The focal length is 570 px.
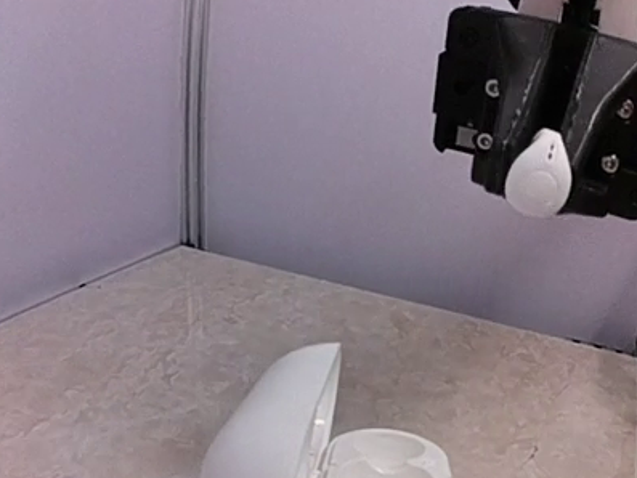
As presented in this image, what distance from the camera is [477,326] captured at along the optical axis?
672 millimetres

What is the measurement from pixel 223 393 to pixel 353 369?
0.138 meters

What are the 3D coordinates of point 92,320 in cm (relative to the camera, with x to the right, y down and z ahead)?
(-27.4, 9.2, 64.3)

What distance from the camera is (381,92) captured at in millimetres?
776

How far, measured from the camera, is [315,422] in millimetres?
85

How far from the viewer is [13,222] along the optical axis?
0.664 metres

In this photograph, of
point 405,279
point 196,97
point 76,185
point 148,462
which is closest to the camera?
point 148,462

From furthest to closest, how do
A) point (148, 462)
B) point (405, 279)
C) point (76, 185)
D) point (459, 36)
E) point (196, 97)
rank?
point (196, 97) > point (405, 279) > point (76, 185) > point (148, 462) > point (459, 36)

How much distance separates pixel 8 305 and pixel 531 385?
2.126 feet

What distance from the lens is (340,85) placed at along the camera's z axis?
31.55 inches

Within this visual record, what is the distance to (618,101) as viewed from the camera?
15.8cm

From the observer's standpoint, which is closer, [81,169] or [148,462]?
[148,462]

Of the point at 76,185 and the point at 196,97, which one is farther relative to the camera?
the point at 196,97

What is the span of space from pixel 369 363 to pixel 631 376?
30.1 centimetres

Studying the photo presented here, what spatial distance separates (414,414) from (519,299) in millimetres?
331

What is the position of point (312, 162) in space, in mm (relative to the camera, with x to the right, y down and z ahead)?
(-10, -115, 854)

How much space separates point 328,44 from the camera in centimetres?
79.6

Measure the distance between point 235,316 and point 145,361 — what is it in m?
0.141

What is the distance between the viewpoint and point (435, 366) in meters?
0.579

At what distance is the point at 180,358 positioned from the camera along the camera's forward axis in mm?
571

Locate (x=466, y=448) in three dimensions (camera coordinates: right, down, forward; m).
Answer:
(0.124, 0.176, 0.444)

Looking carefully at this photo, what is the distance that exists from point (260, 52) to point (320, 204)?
25.8 centimetres

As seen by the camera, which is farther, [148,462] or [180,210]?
[180,210]
